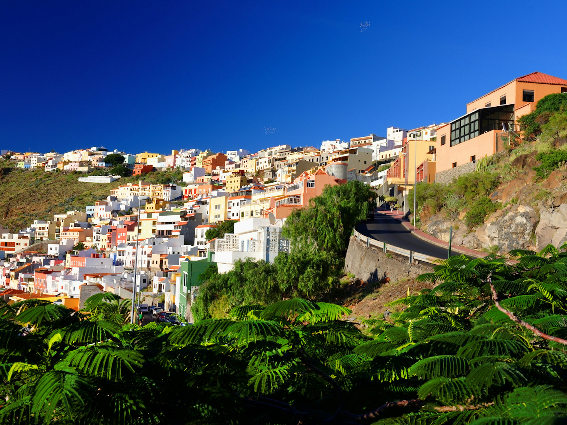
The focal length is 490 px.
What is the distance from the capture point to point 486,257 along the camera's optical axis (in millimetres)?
10099

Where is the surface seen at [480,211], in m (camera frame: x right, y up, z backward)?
(11.48, 0.07, -28.92)

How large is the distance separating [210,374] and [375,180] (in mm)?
71655

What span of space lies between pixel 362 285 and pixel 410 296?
17.1 meters

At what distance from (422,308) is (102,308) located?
5.08m

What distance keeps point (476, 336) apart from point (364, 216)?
1220 inches

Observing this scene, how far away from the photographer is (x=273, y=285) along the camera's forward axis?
96.2 ft

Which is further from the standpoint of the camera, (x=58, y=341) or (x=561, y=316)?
(x=561, y=316)

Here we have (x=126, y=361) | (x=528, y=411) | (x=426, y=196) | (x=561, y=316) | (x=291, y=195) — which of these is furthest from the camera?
(x=291, y=195)

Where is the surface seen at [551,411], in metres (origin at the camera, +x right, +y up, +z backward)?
(1.57, -1.17, -2.92)

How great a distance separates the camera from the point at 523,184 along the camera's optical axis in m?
28.8

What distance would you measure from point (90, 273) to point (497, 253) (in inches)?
1882

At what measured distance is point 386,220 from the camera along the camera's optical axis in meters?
41.6

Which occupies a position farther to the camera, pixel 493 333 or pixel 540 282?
pixel 540 282

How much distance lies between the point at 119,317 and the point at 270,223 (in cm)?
3413

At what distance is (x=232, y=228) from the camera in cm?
6820

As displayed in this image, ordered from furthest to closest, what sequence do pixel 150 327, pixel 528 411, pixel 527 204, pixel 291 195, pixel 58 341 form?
pixel 291 195, pixel 527 204, pixel 150 327, pixel 58 341, pixel 528 411

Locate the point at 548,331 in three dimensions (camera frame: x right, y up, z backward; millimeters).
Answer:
(2806, -1264, -5285)

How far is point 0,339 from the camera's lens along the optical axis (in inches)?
157

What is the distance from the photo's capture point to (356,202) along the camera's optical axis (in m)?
36.2

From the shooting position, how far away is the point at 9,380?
3.88m

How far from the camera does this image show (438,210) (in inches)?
1377

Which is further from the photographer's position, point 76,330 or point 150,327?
point 150,327
